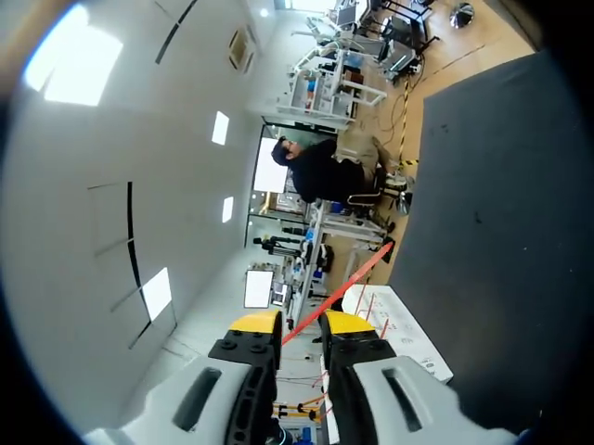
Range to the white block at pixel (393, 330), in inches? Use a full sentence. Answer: The white block at pixel (393, 330) appears at a camera distance of 10.4 in.
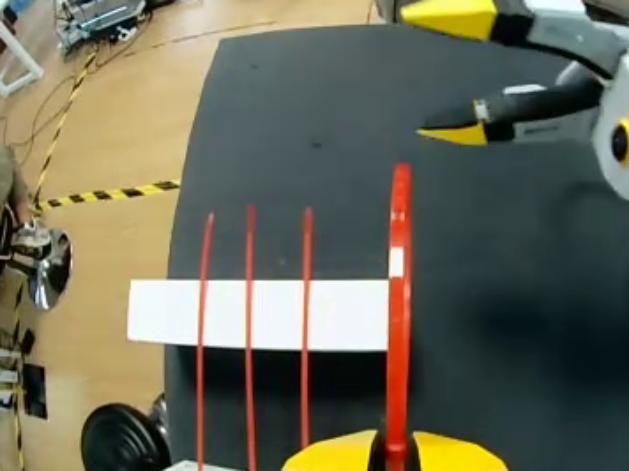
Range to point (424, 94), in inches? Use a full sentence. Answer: Point (424, 94) appears at a camera distance of 20.2 in.
